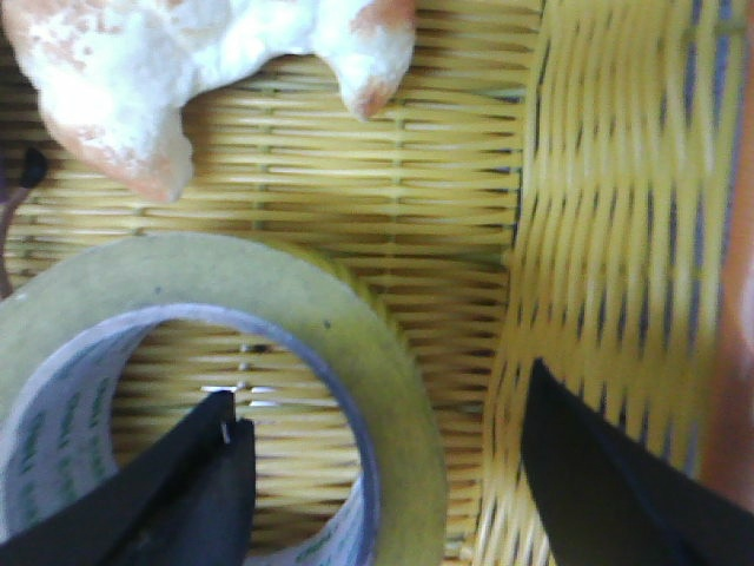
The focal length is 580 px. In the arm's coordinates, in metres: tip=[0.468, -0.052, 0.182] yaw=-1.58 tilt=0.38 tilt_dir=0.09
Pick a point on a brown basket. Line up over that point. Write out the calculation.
Brown basket: at (530, 205)
Going straight down, the gripper lands at: (388, 422)
Gap right in the image ≈ 0.041 m
Gap up in the image ≈ 0.050 m
Image right, in the arm's axes = (cos(yaw), sin(yaw)) = (cos(-1.58), sin(-1.58)) = (-0.009, -1.000)
Image up, in the arm's axes = (-sin(yaw), cos(yaw)) = (1.000, -0.009)
Move = gap right × image right + gap up × image up = 0.041 × (-0.009, -1.000) + 0.050 × (1.000, -0.009) = (0.050, -0.041) m
Goal = tip + move = (0.468, -0.052) + (0.050, -0.041) = (0.518, -0.093) m
Distance to move = √(0.050² + (-0.041)²) = 0.065 m
Already lined up (within 0.02 m)? 0.065 ≥ 0.02, so no
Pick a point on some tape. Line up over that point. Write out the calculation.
Tape: at (72, 327)
Going straight down, the gripper lands at: (388, 422)
Gap right in the image ≈ -0.065 m
Gap up in the image ≈ 0.021 m
Image right, in the arm's axes = (cos(yaw), sin(yaw)) = (cos(-1.58), sin(-1.58)) = (-0.009, -1.000)
Image up, in the arm's axes = (-sin(yaw), cos(yaw)) = (1.000, -0.009)
Move = gap right × image right + gap up × image up = -0.065 × (-0.009, -1.000) + 0.021 × (1.000, -0.009) = (0.022, 0.065) m
Goal = tip + move = (0.468, -0.052) + (0.022, 0.065) = (0.490, 0.013) m
Distance to move = √(0.022² + 0.065²) = 0.069 m
Already lined up (within 0.02 m)? 0.069 ≥ 0.02, so no
